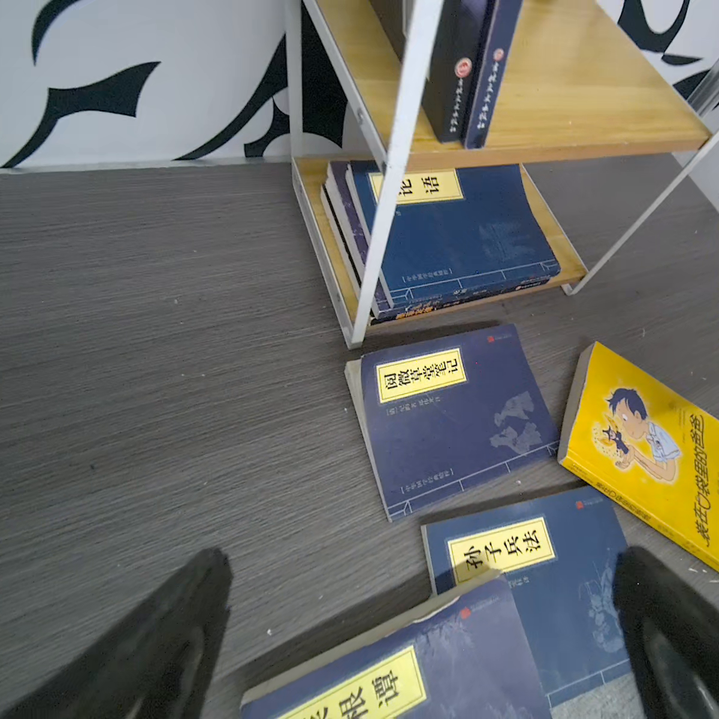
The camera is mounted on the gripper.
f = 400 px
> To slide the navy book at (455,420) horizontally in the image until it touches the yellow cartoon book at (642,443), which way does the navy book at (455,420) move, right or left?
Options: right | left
right
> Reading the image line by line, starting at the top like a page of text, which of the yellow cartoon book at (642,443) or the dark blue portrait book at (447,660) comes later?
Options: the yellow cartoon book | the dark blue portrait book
the dark blue portrait book
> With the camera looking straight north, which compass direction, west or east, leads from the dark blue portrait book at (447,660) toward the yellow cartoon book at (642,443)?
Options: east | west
east
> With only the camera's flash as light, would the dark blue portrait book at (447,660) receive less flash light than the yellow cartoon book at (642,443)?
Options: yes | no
no
